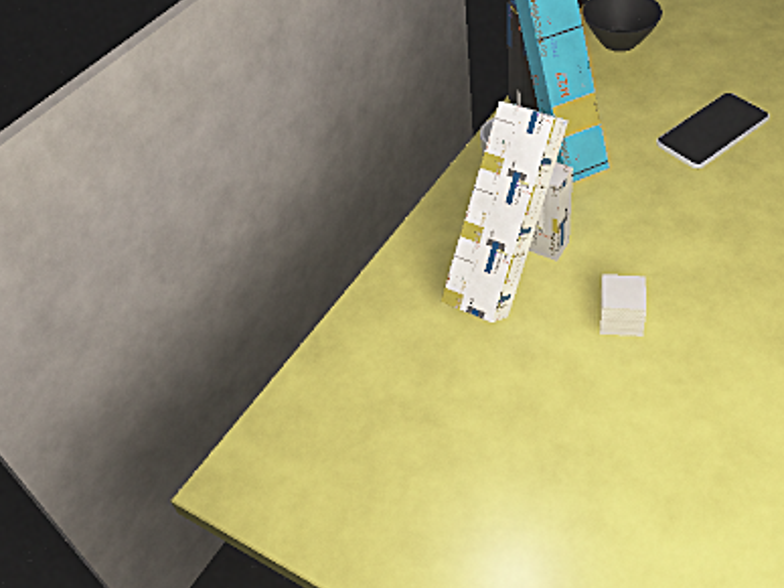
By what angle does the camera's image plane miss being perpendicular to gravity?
Around 41°
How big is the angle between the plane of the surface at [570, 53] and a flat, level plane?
Around 65°
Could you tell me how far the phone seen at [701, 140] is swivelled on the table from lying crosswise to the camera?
Around 37°
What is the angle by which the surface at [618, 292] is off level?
Around 0°
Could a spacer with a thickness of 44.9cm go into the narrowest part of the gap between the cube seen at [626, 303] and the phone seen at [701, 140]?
No
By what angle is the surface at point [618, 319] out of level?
Around 89°
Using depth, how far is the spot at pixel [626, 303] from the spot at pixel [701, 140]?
Around 34.4cm
